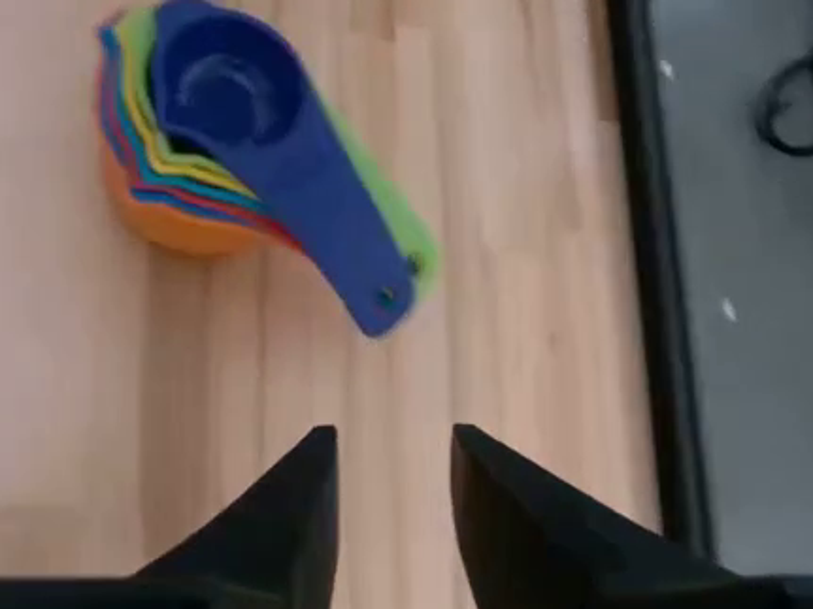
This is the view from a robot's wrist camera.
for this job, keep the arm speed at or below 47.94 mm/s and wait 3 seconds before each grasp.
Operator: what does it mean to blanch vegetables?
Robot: boil them briefly, then chill in ice water
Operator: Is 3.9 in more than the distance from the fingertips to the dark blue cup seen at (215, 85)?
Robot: No
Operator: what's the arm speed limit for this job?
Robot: 47.94 mm/s
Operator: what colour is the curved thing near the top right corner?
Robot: the curved thing near the top right is black.
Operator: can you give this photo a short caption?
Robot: colourful nested measuring cups on a wooden surface
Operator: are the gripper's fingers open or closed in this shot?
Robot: open, with a gap between them
